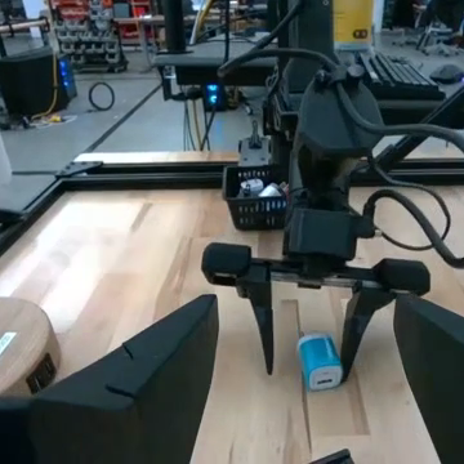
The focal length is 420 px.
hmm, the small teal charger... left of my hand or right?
right
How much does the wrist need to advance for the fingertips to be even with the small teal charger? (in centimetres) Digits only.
17.0
